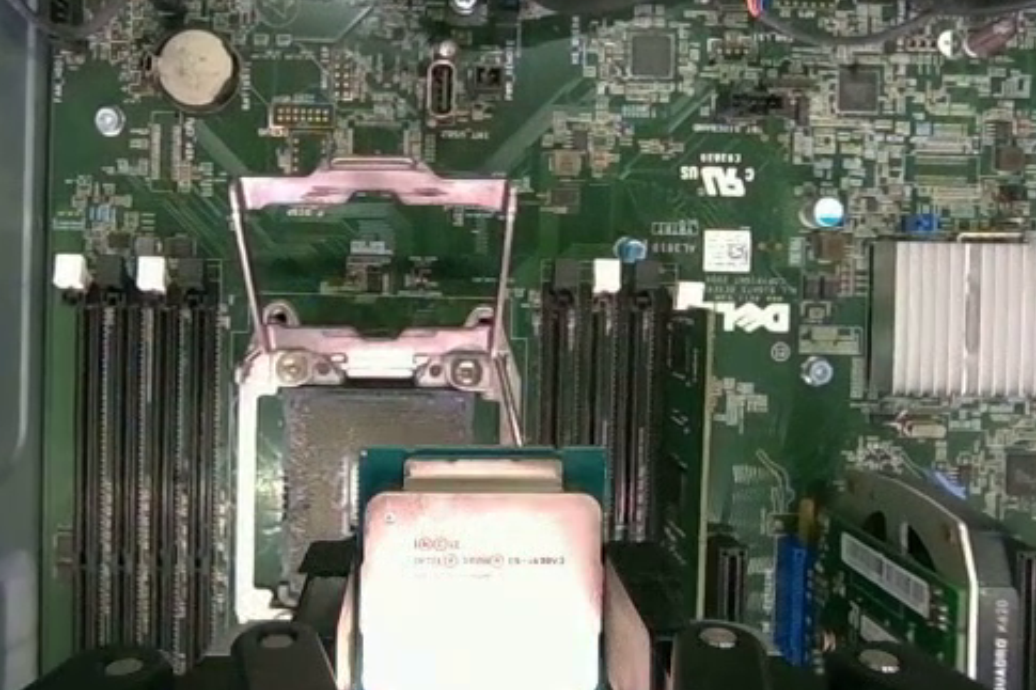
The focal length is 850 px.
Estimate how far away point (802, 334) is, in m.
0.236
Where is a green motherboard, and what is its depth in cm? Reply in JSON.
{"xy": [714, 90], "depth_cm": 23.4}
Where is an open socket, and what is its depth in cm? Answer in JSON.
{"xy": [325, 443], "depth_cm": 22.9}
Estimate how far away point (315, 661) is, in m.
0.100
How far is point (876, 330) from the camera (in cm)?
23.2
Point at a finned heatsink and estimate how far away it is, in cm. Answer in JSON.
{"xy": [960, 315], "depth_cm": 22.7}
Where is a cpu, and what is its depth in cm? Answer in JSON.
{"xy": [479, 603], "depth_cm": 14.3}
